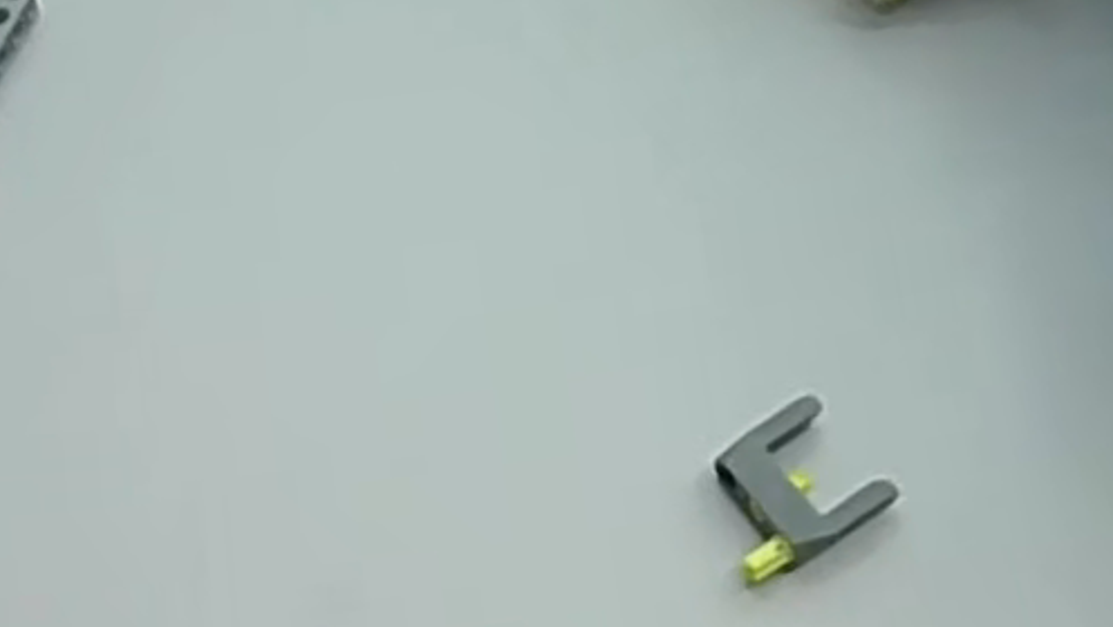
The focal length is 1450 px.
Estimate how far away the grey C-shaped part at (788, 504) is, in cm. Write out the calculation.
Edge pixels: (763, 419), (851, 533)
Real size: about 3.3 cm
Size in pixels = sqrt((851 - 763)^2 + (533 - 419)^2) = 144 px
Depth = focal length * real size / size in pixels = 1450 * 3.3 / 144 = 33.2 cm
